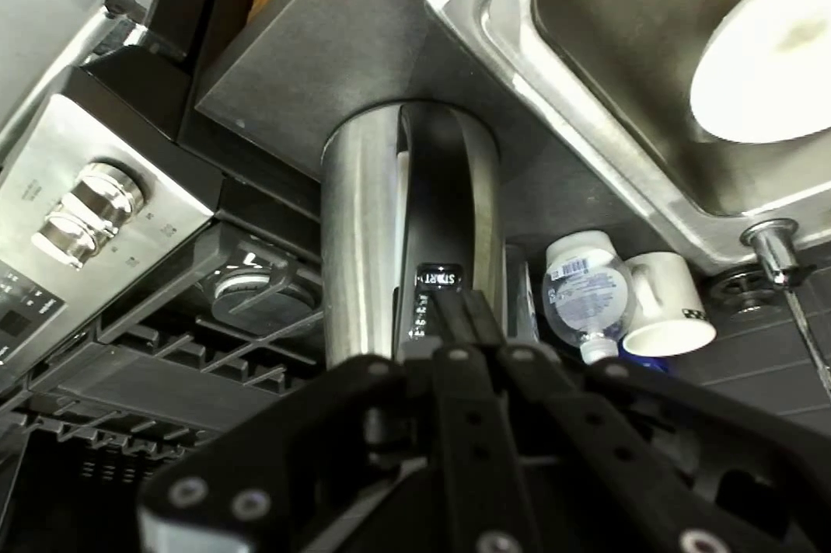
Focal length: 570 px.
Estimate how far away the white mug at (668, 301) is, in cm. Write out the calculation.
Real size ~ 10.9 cm
Edge pixels: (668, 252), (668, 356)
Size in the image = 356 - 252 = 104 px
Distance = focal length * real size / size in the image = 570 * 10.9 / 104 = 59.7 cm
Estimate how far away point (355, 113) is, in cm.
45.4
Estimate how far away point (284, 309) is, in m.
0.587
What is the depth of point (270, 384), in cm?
73.1
